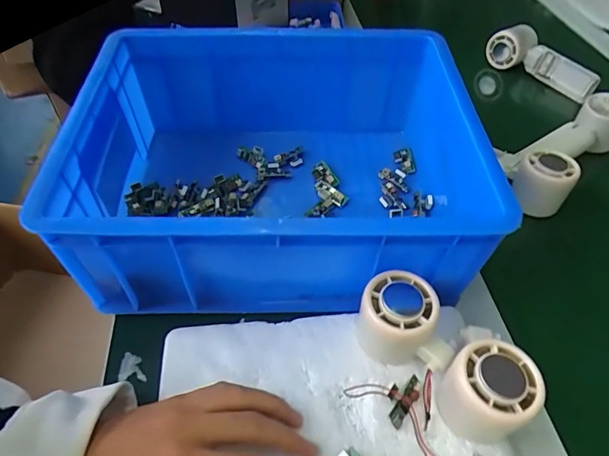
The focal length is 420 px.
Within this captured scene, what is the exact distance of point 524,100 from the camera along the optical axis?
69.0 centimetres

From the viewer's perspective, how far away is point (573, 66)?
1.993 feet

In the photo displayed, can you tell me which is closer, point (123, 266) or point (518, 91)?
point (123, 266)

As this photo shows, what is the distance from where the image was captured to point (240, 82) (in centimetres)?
43.8

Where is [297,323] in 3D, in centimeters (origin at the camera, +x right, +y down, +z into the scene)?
(-0.6, 8.1, 35.7)

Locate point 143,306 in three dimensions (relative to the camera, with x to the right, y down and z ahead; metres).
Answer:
(-0.138, 0.067, 0.362)

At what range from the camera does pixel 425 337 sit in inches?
11.90

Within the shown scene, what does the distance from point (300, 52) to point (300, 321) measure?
26.0 centimetres

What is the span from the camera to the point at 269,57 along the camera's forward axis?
431 millimetres

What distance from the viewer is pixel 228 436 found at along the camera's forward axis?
26.2 cm

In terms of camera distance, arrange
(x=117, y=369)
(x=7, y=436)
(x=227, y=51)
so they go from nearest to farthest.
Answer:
(x=7, y=436)
(x=117, y=369)
(x=227, y=51)

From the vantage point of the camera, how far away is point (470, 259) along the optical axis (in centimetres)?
32.3

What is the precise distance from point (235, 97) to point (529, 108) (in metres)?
0.511

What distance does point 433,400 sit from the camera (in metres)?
0.306

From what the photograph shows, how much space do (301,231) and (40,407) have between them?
200mm

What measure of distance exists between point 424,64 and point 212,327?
1.100ft

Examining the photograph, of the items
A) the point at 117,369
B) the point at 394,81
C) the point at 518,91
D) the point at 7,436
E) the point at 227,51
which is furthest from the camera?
the point at 518,91

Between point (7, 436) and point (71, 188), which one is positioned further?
point (71, 188)

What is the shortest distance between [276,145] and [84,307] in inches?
36.53

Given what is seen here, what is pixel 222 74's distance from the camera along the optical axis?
0.427 m

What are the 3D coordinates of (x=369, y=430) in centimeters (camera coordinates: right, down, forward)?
(4.6, 14.5, 30.1)

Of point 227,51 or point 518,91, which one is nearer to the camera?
point 227,51

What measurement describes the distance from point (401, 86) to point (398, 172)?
94mm
